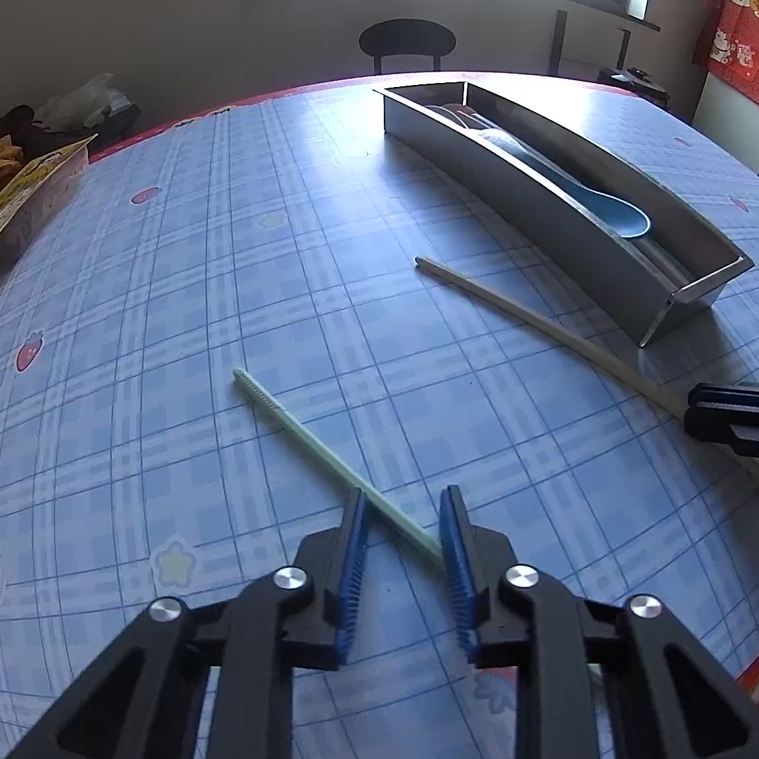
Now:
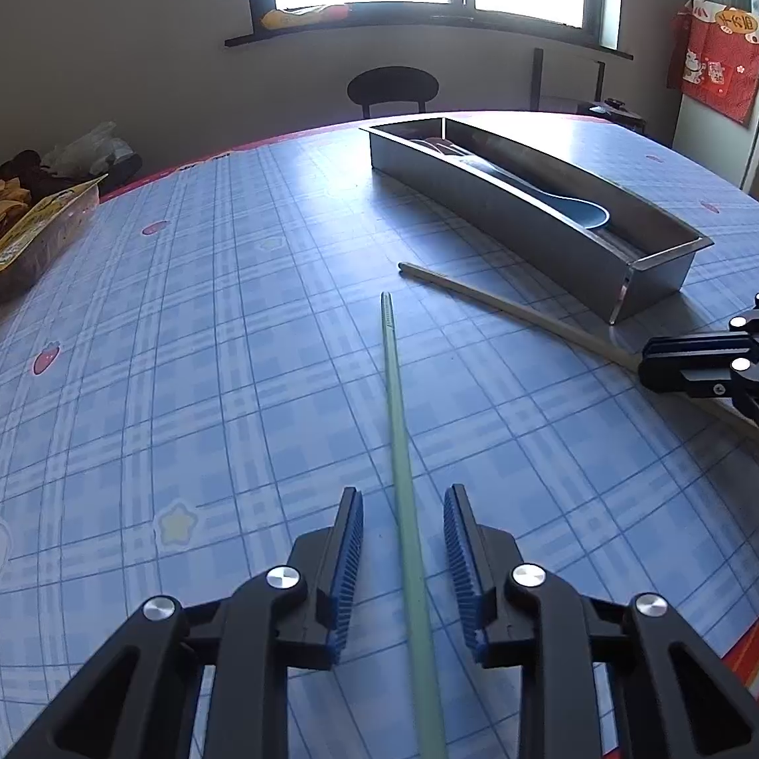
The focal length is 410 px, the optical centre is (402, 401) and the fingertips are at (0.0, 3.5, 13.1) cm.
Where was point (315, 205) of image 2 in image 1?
[320, 175]
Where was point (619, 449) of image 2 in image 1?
[636, 498]
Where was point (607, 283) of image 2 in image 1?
[644, 305]
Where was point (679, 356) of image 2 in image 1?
[730, 410]
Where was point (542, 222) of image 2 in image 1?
[575, 223]
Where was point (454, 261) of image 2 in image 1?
[475, 256]
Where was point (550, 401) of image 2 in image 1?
[573, 441]
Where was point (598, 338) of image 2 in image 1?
[628, 365]
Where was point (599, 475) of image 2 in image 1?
[614, 528]
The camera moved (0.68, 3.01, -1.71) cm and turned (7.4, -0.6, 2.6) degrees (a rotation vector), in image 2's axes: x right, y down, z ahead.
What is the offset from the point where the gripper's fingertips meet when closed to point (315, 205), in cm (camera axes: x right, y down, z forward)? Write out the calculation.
In image 1: (320, 175)
Lens distortion: too large to triangulate
Depth by eye ≈ 28.2 cm
Right of the camera ≈ -6.7 cm
Down from the camera ≈ -14.9 cm
From the fingertips = (right, down, depth) - fingertips = (-6.7, -14.9, 28.2) - (0.0, 3.5, 13.1) = (-6.7, -18.4, 15.1) cm
If I closed now, would that point be between the fingertips? no
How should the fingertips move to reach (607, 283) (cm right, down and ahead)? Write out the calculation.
In image 1: (644, 305)
Lens distortion: noticeable, but triangulation still works here
With the camera's turn undone = (644, 305) rotated by (-7.4, 0.6, -2.6) degrees = (641, 348)
Shift in y = 348 - 283 = 65 px
Pixels from centre = 348 - 401 = -53 px
Depth = (focal length · move down - pixels from centre · move ahead) / shift = (410 · 3.01 - (-53) · (-1.71)) / 65 = (1234.1 - 90.63) / 65 = 1143.47 / 65 = 17.6 cm
Right of the camera ≈ 10.1 cm
Down from the camera ≈ -5.7 cm
From the fingertips = (right, down, depth) - fingertips = (10.1, -5.7, 17.6) - (0.0, 3.5, 13.1) = (10.1, -9.2, 4.5) cm
If I closed now, would that point be between the fingertips? no
